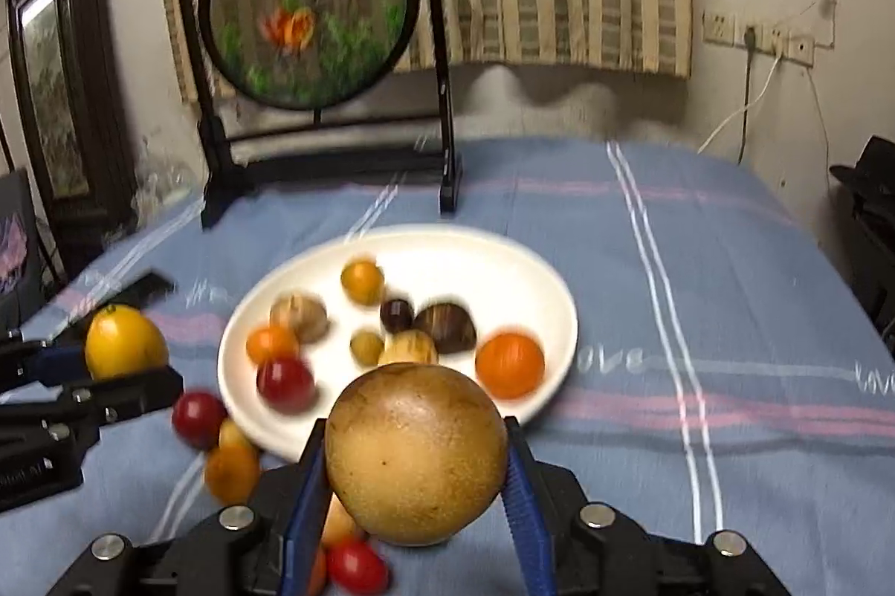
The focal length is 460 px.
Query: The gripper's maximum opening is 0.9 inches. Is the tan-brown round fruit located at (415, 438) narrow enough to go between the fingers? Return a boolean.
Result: False
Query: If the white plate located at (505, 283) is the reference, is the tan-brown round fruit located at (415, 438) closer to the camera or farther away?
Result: closer
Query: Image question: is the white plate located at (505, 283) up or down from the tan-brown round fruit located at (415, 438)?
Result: up
